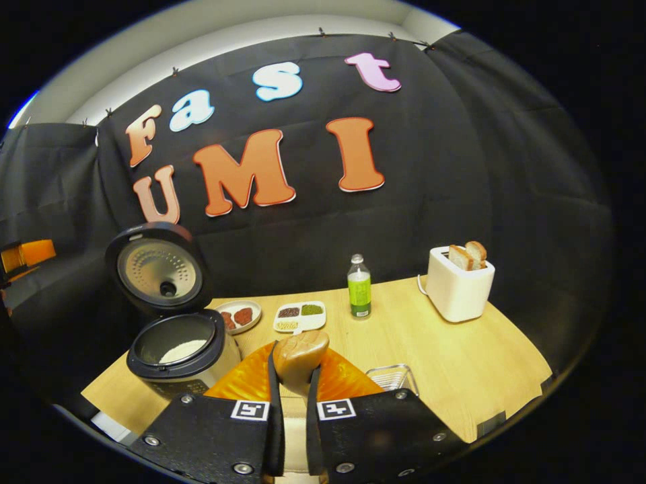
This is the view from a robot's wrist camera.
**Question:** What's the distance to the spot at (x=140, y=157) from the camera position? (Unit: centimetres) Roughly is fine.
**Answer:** That's 68 centimetres.

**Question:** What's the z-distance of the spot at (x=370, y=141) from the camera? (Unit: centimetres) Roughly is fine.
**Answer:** Roughly 71 centimetres.

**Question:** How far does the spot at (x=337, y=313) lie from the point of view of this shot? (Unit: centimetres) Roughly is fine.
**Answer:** Estimated at 64 centimetres.

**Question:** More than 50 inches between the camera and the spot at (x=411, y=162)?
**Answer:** No

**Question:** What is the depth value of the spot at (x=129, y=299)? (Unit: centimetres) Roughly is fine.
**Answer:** 35 centimetres, roughly.

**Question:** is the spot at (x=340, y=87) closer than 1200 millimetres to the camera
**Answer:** Yes

